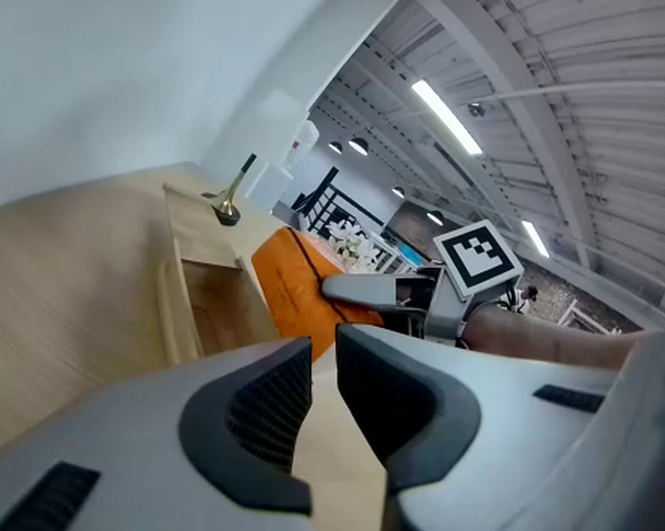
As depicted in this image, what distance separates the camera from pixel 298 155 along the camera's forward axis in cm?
173.6

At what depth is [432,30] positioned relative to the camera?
1448 millimetres

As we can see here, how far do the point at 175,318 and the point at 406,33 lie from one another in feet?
10.466

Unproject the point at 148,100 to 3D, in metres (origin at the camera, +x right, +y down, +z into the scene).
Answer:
(-0.383, -0.317, 0.304)

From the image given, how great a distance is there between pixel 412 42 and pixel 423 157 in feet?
8.751

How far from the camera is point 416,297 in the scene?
0.215 m

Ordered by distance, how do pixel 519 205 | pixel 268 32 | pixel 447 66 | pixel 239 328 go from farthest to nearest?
pixel 519 205, pixel 447 66, pixel 268 32, pixel 239 328

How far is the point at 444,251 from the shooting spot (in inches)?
7.97

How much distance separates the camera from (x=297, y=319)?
0.741 feet

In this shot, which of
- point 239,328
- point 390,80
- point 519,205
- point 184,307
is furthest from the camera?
point 519,205

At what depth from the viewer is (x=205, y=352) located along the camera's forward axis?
0.907 feet

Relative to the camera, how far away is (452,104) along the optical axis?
244.3 centimetres

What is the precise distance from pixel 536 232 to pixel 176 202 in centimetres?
435.8

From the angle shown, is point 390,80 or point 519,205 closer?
point 390,80

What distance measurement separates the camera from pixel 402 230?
15.355 ft

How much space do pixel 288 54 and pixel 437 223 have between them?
4.515m

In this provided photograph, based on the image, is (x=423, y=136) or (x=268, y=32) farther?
(x=423, y=136)

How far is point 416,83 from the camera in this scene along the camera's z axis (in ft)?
5.728

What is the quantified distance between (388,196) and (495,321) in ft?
16.753

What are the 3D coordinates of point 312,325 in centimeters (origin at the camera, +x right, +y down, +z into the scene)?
(-1.9, 5.8, 21.9)

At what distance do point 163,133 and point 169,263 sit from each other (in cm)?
45.1

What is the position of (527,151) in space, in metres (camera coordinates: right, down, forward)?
(2.617, -1.368, 2.218)
